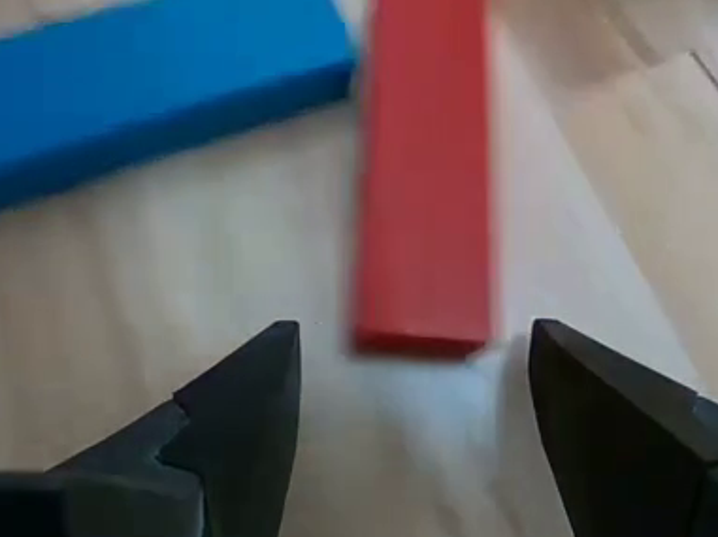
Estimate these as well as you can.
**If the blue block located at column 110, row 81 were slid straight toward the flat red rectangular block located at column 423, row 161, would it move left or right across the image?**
Right

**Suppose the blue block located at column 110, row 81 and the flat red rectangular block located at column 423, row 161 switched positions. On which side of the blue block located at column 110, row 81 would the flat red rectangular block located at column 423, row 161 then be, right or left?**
Left

